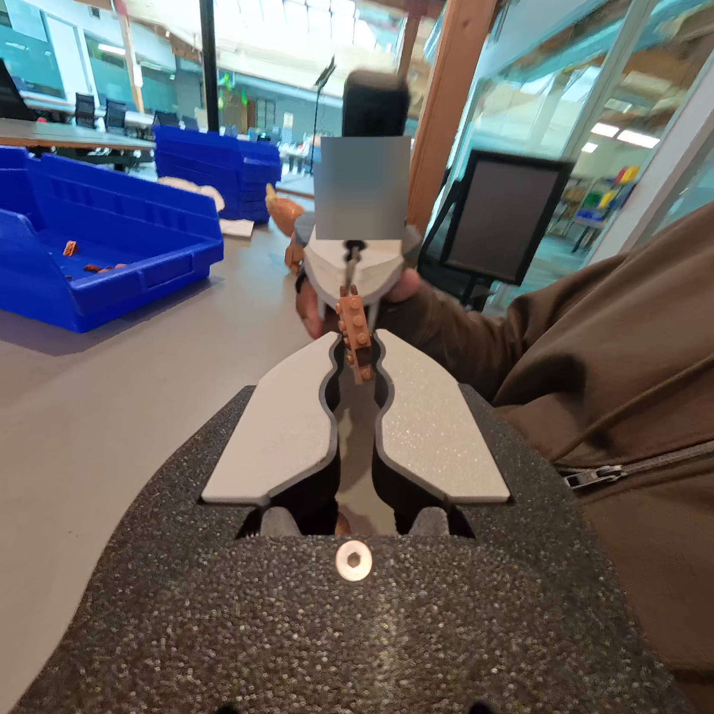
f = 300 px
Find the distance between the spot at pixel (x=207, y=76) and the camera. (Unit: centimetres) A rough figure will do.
121 centimetres
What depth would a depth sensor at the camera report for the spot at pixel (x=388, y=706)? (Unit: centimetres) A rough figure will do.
4 centimetres
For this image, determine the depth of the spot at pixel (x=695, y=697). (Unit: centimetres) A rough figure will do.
11 centimetres
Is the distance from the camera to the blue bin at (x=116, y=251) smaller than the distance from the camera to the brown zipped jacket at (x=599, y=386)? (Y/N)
N
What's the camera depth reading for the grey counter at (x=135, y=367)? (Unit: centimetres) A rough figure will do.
25 centimetres
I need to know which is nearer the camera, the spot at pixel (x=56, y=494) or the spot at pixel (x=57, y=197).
the spot at pixel (x=56, y=494)
